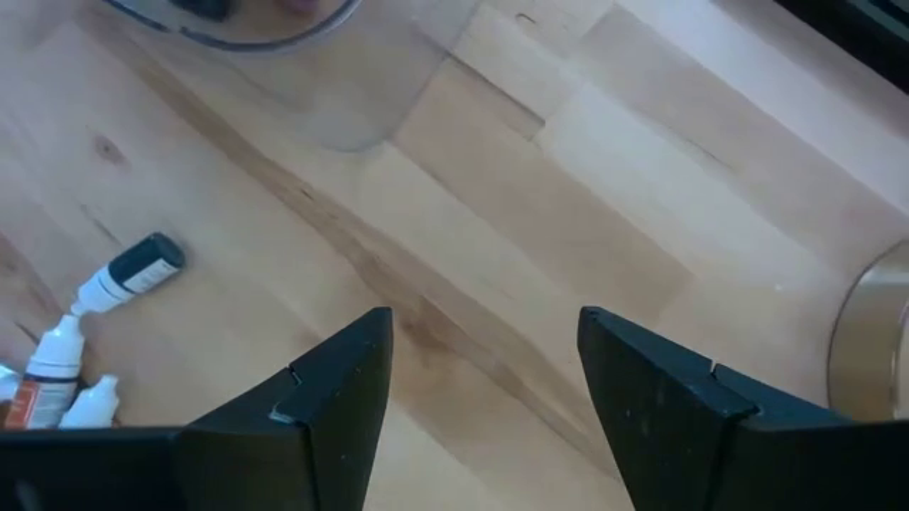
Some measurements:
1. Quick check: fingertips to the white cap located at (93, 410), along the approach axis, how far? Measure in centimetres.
Along the gripper's pointing direction, the white cap located at (93, 410) lies ahead of the fingertips by 6.0 centimetres.
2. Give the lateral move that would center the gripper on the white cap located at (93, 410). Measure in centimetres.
Taken left-right from the claw, the white cap located at (93, 410) is located 16.1 centimetres to the left.
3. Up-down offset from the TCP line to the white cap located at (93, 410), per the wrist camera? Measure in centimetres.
Relative to where the jaws point in the wrist view, the white cap located at (93, 410) is 7.2 centimetres down.
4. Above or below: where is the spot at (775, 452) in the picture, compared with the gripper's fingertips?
The spot at (775, 452) appears below the gripper's fingertips in the picture.
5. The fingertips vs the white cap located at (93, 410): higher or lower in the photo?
In the photo, the fingertips appear higher than the white cap located at (93, 410).
